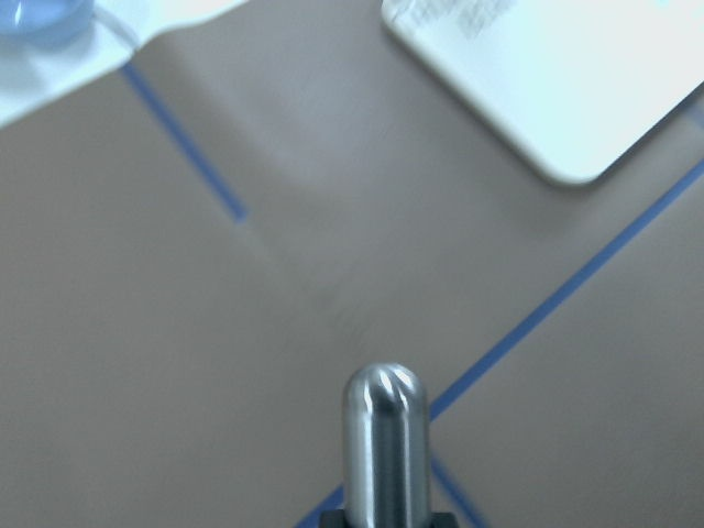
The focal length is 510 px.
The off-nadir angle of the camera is 22°.
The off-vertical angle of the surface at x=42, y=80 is 89°.
